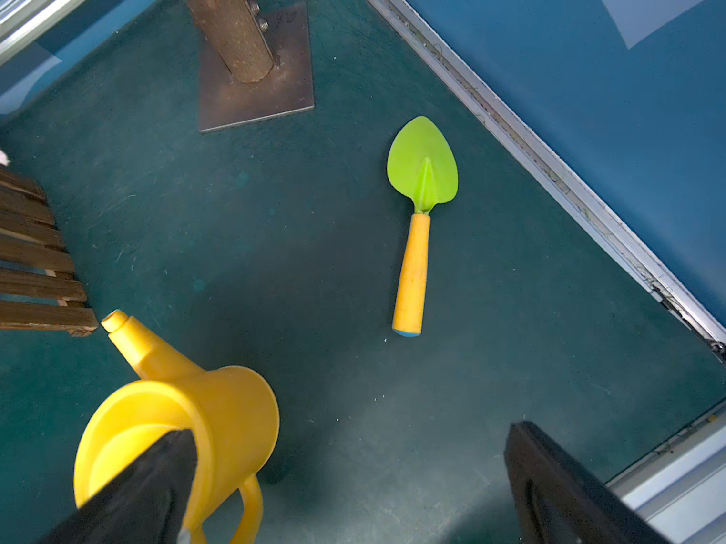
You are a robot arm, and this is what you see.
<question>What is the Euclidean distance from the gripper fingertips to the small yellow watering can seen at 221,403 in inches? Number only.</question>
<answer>6.5</answer>
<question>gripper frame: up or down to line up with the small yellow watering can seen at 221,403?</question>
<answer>down</answer>
